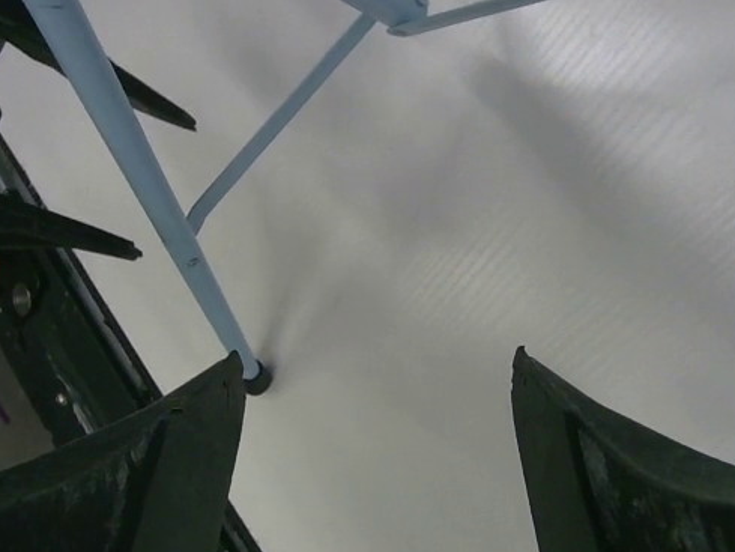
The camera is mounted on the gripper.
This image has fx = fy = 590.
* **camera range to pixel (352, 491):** 36.7 cm
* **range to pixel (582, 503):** 8.9 cm
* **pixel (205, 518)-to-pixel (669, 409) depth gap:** 14.4 cm
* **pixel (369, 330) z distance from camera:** 35.3 cm
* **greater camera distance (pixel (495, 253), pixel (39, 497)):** pixel (495, 253)
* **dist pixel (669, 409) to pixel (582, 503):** 20.4 cm
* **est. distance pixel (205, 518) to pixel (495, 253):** 22.1 cm
